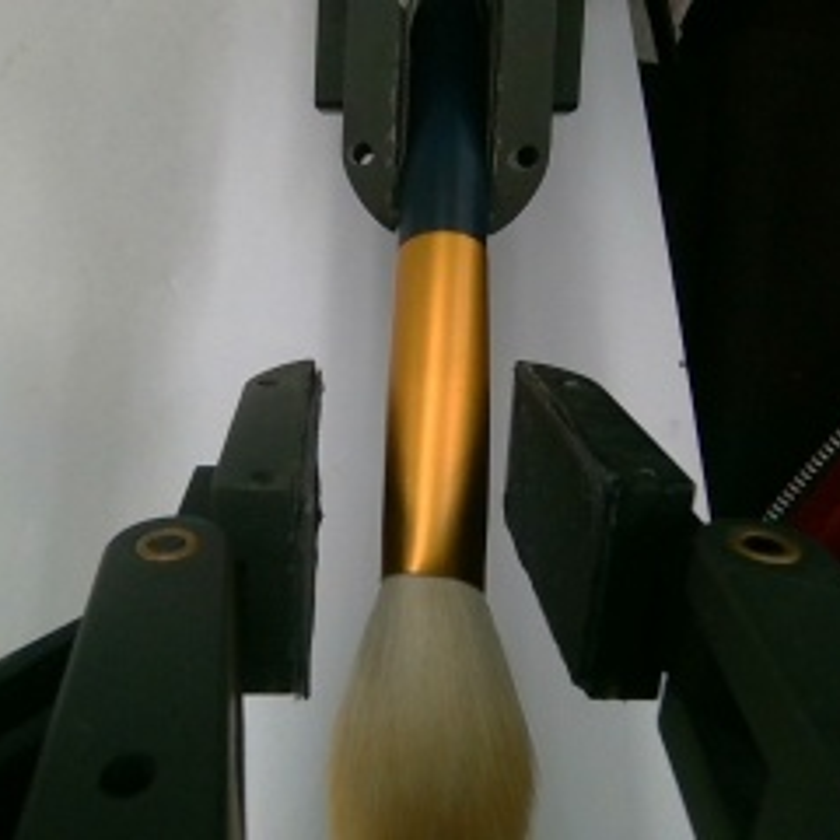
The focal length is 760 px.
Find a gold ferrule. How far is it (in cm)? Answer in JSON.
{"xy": [439, 330], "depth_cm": 10.8}
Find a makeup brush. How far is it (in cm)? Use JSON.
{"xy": [428, 761], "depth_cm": 8.0}
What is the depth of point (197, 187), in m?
0.216
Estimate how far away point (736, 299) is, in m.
0.235
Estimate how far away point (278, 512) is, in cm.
7.5
